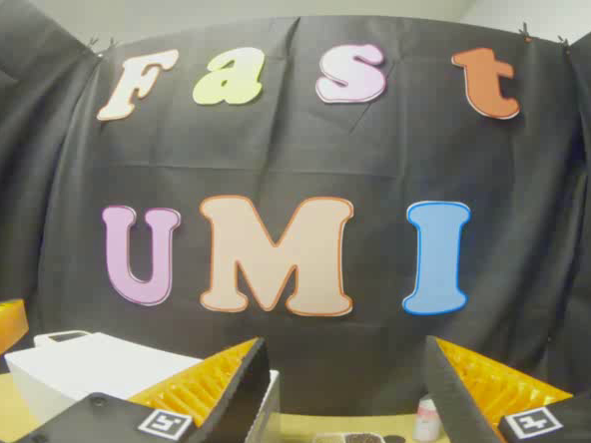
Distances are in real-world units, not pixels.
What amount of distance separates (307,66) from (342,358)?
35.11 inches

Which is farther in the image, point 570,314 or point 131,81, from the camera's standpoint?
point 131,81

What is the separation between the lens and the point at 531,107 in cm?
67.9

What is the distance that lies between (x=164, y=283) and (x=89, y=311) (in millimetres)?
312

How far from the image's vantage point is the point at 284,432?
24.57 inches

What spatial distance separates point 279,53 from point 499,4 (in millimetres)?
1401

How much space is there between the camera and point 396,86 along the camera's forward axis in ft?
2.502

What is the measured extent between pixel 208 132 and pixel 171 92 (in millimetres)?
220

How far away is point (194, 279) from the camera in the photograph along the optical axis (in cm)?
78.5

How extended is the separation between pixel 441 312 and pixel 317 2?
2182 mm

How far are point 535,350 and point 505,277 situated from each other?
298 mm

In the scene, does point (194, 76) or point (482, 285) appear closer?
point (482, 285)

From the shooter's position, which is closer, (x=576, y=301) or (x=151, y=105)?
(x=576, y=301)

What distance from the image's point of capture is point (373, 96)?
775 millimetres

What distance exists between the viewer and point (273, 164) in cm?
79.3

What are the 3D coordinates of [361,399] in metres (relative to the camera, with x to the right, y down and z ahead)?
(0.150, 0.532, 0.706)

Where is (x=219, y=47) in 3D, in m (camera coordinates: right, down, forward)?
(-0.268, -0.612, 0.857)

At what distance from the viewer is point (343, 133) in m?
0.775

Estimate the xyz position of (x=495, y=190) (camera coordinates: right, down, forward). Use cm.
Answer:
(50.7, -8.8, 69.7)

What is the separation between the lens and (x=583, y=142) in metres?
0.608

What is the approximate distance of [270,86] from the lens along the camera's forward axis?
2.664 ft
